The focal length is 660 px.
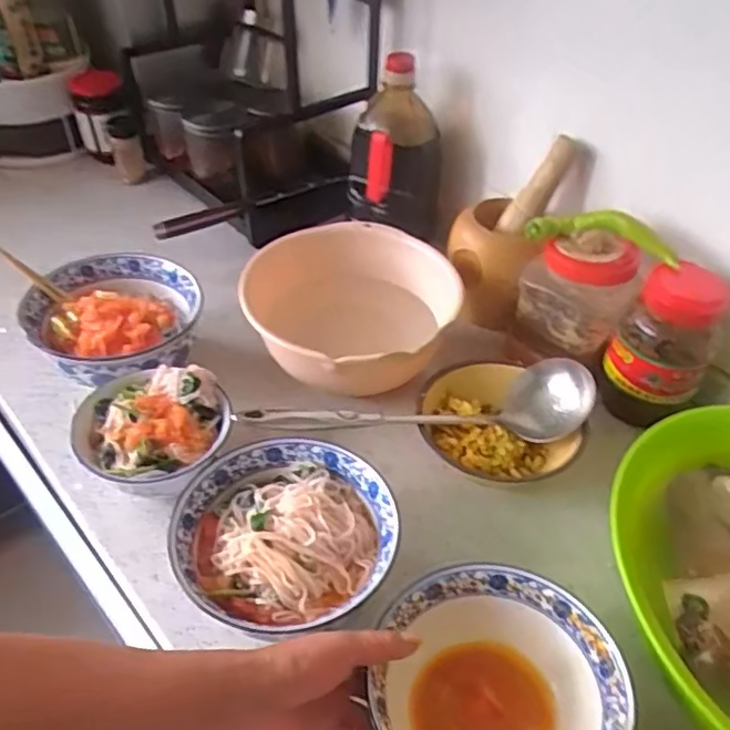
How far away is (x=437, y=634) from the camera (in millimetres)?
494

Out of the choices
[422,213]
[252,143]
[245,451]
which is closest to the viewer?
[245,451]

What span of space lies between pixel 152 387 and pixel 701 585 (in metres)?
0.49

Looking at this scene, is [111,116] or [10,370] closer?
[10,370]

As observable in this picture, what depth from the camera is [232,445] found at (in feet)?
1.79

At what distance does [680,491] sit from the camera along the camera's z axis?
54.7cm

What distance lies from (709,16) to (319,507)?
106.6cm

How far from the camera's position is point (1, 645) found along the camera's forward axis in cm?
33.1

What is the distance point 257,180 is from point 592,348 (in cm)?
56.7

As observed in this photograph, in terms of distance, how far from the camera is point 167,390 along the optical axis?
23.55 inches

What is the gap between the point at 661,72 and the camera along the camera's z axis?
3.865ft

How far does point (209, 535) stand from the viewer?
1.668 ft

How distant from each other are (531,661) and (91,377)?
18.58 inches

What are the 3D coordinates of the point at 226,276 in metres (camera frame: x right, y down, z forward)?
(-0.172, -0.106, 0.857)

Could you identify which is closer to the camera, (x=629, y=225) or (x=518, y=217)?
(x=629, y=225)

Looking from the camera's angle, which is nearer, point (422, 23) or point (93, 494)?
point (93, 494)

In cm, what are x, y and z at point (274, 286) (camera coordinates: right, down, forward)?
(-9.8, -8.2, 74.3)

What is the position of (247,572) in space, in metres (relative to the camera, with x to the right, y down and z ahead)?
(-0.087, 0.155, 0.475)

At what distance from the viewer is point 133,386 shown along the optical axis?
1.992ft

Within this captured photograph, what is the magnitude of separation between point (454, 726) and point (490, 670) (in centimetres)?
4.9

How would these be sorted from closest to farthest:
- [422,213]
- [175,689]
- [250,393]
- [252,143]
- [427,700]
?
[175,689], [427,700], [250,393], [422,213], [252,143]

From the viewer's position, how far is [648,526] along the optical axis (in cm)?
53.2

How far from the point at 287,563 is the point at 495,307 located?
0.43 meters
